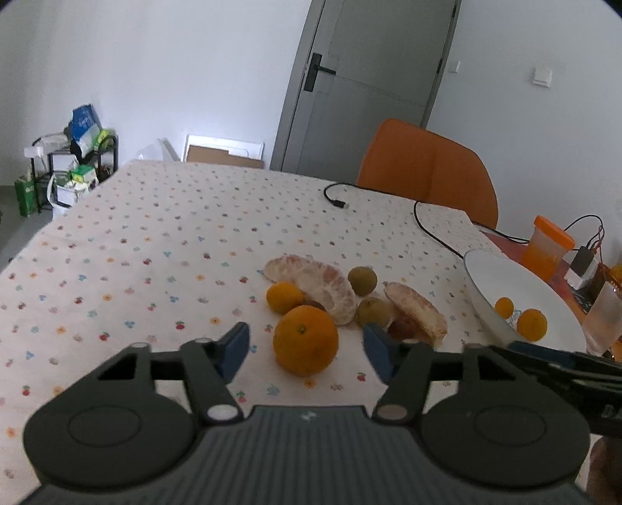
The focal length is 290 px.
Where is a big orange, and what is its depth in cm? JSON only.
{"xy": [305, 340], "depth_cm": 16.3}
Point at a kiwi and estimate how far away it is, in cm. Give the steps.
Position in the image: (372, 309)
Edge pixels: (356, 312), (390, 313)
Size in pixels = sqrt((390 - 356)^2 + (313 - 312)^2) = 34 px
Physical size: about 2.7 cm
Distance from the camera = focal length * physical size / size in pixels = 290 * 2.7 / 34 = 23.0 cm
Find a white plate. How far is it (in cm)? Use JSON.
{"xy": [493, 276], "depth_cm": 33.2}
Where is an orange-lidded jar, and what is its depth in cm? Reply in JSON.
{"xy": [549, 244], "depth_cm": 39.7}
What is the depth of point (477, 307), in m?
0.259
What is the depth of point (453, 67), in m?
1.285
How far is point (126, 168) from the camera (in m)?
0.388
